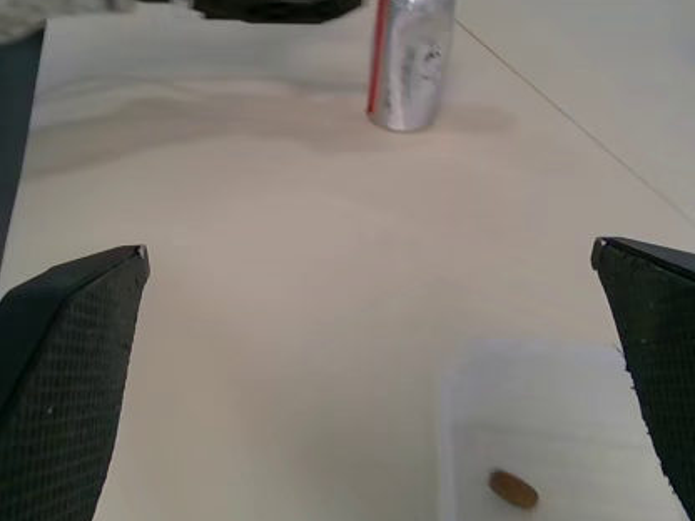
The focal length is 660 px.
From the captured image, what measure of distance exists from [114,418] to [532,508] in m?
0.221

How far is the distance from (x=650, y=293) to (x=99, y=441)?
0.073m

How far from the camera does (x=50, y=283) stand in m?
0.078

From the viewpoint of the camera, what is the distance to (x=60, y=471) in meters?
0.070

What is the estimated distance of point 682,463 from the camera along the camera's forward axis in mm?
82

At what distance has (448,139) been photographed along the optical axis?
1.545 feet

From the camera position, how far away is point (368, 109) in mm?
473

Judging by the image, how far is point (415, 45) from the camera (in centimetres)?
42.0

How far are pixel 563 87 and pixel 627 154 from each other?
0.099 metres

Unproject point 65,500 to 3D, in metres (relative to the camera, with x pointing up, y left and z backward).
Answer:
(-0.026, 0.030, -0.071)

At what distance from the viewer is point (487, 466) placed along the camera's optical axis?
0.924ft

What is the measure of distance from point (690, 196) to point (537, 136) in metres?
0.110

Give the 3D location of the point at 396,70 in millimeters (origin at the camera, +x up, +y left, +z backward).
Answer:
(127, -33, -434)

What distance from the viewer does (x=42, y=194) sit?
380mm

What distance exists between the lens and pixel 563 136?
487mm

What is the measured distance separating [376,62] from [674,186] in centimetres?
21.7

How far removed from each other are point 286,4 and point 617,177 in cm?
25.0

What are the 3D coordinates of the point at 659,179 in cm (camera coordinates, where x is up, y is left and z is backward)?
(5.5, -21.1, -44.9)
